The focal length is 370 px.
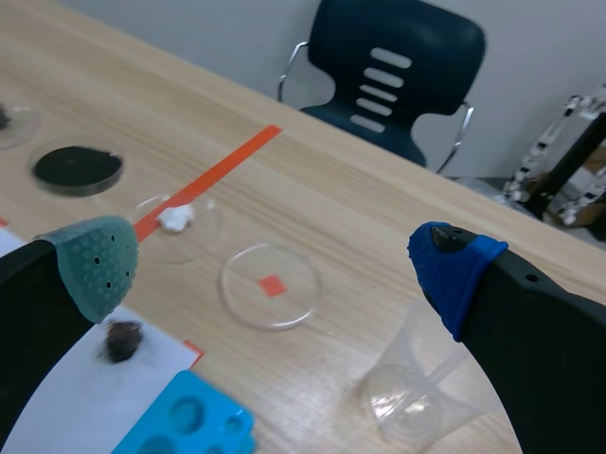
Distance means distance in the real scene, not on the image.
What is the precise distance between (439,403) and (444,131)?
117.2cm

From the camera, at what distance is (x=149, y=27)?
1151 mm

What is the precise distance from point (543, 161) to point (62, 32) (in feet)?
5.79

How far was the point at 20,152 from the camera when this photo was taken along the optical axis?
0.39m

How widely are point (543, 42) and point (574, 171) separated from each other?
1.890ft

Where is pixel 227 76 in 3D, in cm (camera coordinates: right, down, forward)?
(-26.7, -49.1, 121.4)

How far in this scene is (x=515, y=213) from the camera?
19.92 inches

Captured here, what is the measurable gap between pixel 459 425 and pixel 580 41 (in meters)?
1.58

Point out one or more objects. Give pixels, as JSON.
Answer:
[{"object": "clear beaker", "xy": [422, 387]}]

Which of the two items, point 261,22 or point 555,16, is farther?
point 555,16

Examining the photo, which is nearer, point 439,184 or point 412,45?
point 439,184

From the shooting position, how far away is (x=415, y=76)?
99.6cm

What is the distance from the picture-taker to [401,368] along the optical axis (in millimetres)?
229

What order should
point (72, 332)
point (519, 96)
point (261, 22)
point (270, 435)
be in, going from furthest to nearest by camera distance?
point (519, 96) > point (261, 22) > point (270, 435) > point (72, 332)

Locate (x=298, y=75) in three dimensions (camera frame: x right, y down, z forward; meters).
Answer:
(-0.032, -0.474, 1.167)

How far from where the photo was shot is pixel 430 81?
98.3 centimetres

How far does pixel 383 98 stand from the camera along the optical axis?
1084mm

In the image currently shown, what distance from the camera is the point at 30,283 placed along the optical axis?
78mm
